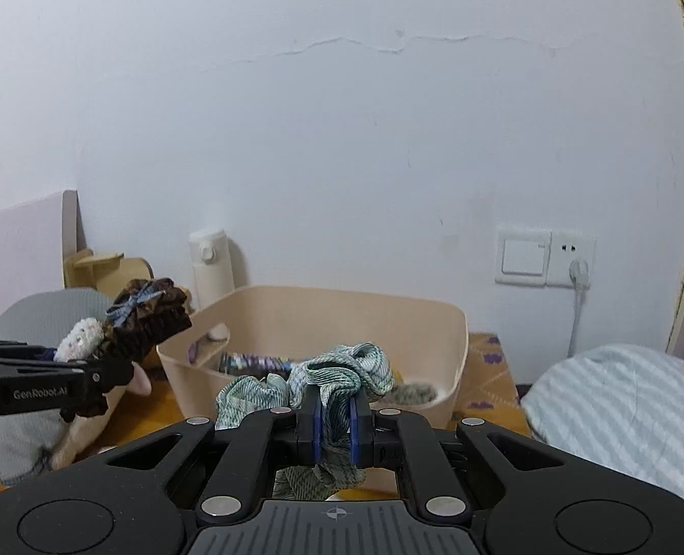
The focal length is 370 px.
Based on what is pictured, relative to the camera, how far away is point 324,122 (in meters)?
0.534

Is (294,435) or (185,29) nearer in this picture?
(294,435)

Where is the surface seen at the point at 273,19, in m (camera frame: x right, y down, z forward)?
(-0.104, -0.405, 0.487)

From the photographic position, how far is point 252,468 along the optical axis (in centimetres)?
6.5

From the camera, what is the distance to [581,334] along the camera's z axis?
1.839 feet

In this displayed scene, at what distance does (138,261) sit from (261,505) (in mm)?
644

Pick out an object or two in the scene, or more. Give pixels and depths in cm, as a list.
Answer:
- wooden counter (139,424): 40.2 cm
- green checked scrunchie (333,375): 12.6 cm

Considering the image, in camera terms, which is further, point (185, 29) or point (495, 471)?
point (185, 29)

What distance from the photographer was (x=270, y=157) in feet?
1.851

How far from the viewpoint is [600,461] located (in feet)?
0.986

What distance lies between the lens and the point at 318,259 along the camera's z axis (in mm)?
606

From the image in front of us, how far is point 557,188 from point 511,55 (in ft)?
0.700

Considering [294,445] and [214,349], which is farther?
[214,349]

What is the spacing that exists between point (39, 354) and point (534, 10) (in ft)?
2.335

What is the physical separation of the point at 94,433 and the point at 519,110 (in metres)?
0.699

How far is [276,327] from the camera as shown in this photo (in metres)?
0.514

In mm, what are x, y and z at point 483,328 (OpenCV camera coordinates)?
(232, 81, 593)

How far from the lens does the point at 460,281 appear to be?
576 millimetres
